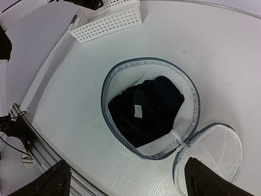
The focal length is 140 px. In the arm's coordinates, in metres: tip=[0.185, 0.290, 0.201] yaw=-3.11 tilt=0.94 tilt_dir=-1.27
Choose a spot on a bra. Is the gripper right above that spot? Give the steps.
Bra: pixel (153, 110)
Going straight down, the gripper lands at: (163, 160)
Error right in the image ≈ -0.003 m
Error up in the image ≈ 0.092 m
Image right, in the arm's axes = (cos(yaw), sin(yaw)) = (cos(-3.11), sin(-3.11)) = (-1.000, -0.032)
Image up, in the arm's axes = (-sin(yaw), cos(yaw)) = (0.032, -1.000)
Move = error right * image right + error up * image up = -0.003 * (-1.000, -0.032) + 0.092 * (0.032, -1.000) = (0.006, -0.092) m
New position = tip + move = (0.185, 0.290) + (0.006, -0.092) = (0.191, 0.198) m
Distance to move = sqrt(0.006^2 + (-0.092)^2) = 0.092 m
Lined up (within 0.02 m)? 0.092 >= 0.02, so no
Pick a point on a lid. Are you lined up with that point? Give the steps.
Lid: pixel (212, 151)
Going straight down, the gripper lands at: (163, 160)
Error right in the image ≈ 0.094 m
Error up in the image ≈ 0.006 m
Image right, in the arm's axes = (cos(yaw), sin(yaw)) = (cos(-3.11), sin(-3.11)) = (-1.000, -0.032)
Image up, in the arm's axes = (-sin(yaw), cos(yaw)) = (0.032, -1.000)
Move = error right * image right + error up * image up = 0.094 * (-1.000, -0.032) + 0.006 * (0.032, -1.000) = (-0.094, -0.009) m
New position = tip + move = (0.185, 0.290) + (-0.094, -0.009) = (0.091, 0.281) m
Distance to move = sqrt((-0.094)^2 + (-0.009)^2) = 0.094 m
Lined up (within 0.02 m)? 0.094 >= 0.02, so no
